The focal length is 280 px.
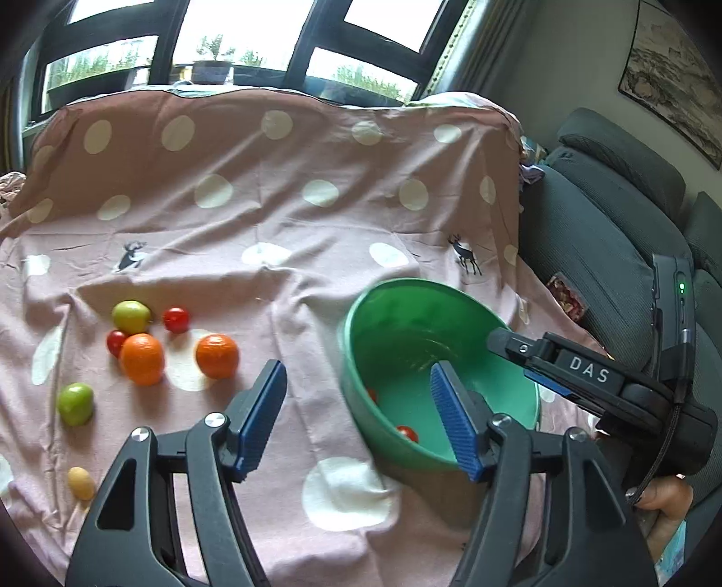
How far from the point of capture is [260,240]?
0.38 meters

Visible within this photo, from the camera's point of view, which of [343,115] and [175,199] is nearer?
[175,199]

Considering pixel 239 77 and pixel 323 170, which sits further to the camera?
pixel 239 77

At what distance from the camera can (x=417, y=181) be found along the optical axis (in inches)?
21.52

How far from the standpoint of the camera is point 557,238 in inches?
23.61

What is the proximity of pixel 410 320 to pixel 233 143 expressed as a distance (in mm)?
437

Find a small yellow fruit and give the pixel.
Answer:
(81, 482)

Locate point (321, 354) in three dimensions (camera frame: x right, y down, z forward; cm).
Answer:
(-3.6, 5.3, 24.2)

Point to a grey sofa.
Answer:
[609,253]

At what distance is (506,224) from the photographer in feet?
2.00

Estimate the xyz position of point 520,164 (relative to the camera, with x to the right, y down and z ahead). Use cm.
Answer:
(44.6, -36.9, 62.4)

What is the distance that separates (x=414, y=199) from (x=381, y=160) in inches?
4.33

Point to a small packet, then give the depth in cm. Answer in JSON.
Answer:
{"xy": [566, 298], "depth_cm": 52.3}

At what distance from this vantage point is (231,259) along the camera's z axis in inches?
12.93

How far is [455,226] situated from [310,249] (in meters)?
0.33

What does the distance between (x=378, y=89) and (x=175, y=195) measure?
1.23m

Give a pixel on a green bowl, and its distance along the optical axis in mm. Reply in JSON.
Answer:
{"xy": [397, 289], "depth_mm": 289}

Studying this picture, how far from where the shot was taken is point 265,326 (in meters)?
0.27

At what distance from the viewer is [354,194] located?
515 millimetres

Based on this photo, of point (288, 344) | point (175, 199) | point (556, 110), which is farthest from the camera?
point (556, 110)

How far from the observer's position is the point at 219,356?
205 millimetres

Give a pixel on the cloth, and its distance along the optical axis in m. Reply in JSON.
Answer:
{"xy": [280, 226], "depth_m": 0.413}
